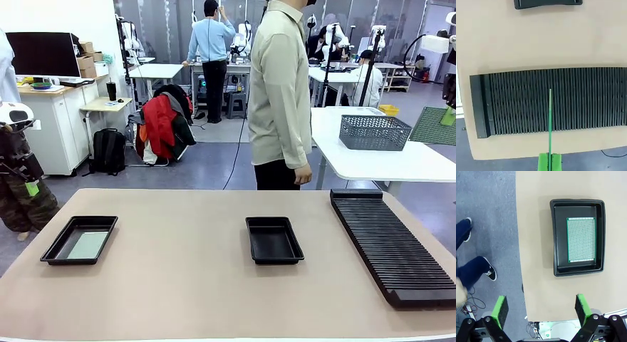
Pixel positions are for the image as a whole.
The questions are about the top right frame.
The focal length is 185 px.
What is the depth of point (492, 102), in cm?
50.7
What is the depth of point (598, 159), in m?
1.612
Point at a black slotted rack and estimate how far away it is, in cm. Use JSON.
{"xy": [511, 102], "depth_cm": 50.9}
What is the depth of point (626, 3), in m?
0.479
